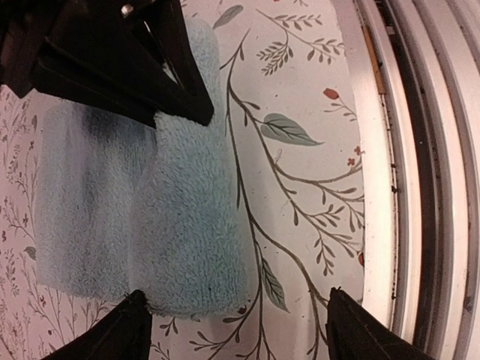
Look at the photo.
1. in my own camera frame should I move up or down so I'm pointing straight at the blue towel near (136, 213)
Up
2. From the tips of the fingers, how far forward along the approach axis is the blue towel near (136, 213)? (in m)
0.022 m
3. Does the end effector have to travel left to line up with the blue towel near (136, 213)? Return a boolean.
True
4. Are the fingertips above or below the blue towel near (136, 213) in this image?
Below
